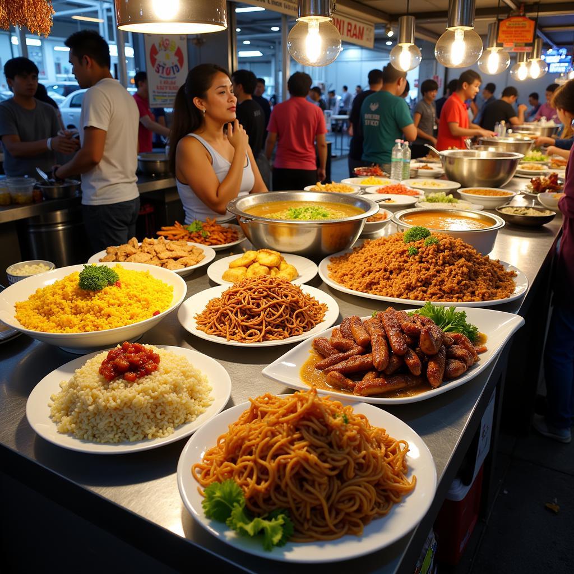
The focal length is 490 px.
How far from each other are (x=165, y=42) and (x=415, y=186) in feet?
16.9

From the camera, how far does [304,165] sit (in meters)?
6.34

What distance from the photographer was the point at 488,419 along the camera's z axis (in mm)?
2039

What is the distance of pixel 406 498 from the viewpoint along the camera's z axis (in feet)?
3.13

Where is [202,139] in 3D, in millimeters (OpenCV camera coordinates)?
(-528, -924, 3055)

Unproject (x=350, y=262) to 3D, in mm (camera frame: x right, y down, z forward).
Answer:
(284, -112, 2199)

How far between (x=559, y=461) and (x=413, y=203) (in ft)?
6.22

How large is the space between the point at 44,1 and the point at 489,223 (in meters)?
2.31

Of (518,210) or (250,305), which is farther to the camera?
(518,210)

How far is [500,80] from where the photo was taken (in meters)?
19.3

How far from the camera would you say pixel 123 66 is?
7539 millimetres

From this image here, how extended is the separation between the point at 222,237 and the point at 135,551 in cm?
161

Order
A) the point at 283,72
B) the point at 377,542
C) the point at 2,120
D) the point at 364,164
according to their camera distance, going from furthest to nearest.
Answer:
the point at 283,72 > the point at 364,164 > the point at 2,120 > the point at 377,542

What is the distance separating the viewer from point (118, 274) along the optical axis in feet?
5.72

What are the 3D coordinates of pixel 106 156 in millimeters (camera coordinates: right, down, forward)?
(-1382, -1001, 3734)

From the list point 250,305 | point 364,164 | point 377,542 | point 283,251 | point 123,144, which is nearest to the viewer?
point 377,542

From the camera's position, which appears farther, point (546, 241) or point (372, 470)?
point (546, 241)

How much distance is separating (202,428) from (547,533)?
2.12 m

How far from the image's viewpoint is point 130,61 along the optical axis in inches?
330

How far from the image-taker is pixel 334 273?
2.12 meters

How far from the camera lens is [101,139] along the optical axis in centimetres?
354

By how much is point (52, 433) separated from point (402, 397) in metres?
0.86

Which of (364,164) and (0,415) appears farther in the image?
(364,164)
